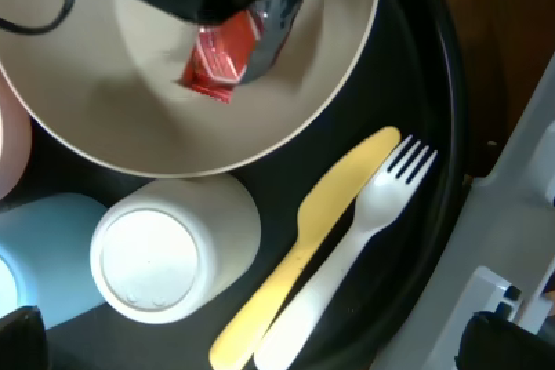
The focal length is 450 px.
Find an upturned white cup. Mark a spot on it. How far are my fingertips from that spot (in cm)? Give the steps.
Where the fingertips would meet: pixel (253, 332), depth ≈ 9.5 cm
Upturned white cup: pixel (148, 260), depth ≈ 19.1 cm
Ahead = object depth - fingertip depth = 19.1 - 9.5 = 9.6 cm
Right of the fingertips ≈ -4.5 cm
Down from the fingertips ≈ 0.4 cm
Total distance = sqrt(ahead^2 + right^2 + down^2) = sqrt(9.6^2 + (-4.5)^2 + 0.4^2) = 10.6 cm
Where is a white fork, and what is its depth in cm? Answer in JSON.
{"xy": [354, 246], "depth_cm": 25.4}
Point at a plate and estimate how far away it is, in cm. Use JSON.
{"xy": [122, 115], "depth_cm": 26.5}
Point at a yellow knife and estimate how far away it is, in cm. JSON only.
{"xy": [298, 253], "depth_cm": 26.2}
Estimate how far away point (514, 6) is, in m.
0.249
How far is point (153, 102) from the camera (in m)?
0.272
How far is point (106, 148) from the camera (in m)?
0.238
